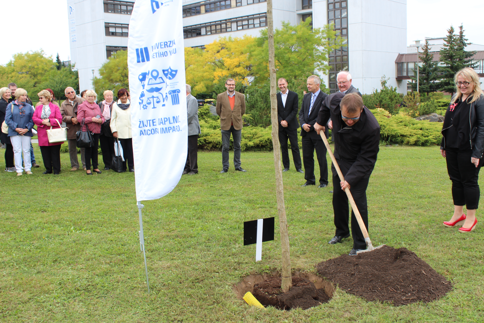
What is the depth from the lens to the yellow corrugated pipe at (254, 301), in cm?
342.2
